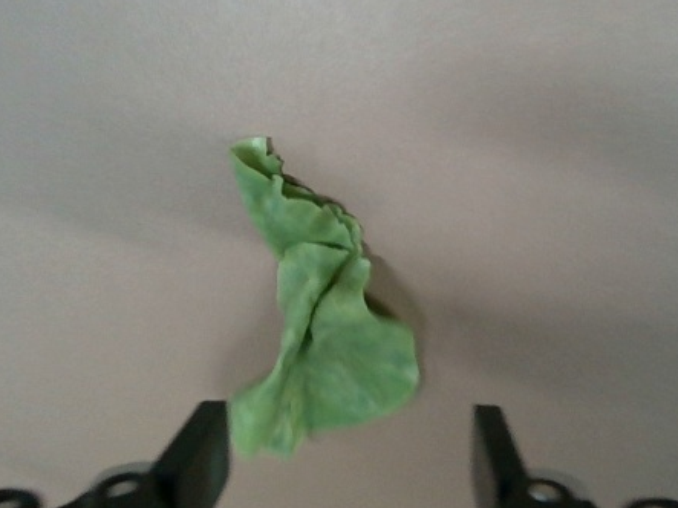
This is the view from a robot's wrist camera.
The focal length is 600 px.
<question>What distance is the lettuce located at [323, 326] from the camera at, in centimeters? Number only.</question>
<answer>27.6</answer>
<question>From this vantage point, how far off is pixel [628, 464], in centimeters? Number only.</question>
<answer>27.5</answer>
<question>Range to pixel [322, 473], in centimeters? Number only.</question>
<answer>31.7</answer>
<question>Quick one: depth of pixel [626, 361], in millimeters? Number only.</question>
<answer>256</answer>
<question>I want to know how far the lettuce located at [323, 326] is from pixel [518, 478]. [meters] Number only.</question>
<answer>0.163</answer>
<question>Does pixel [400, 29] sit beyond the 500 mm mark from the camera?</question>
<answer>No</answer>
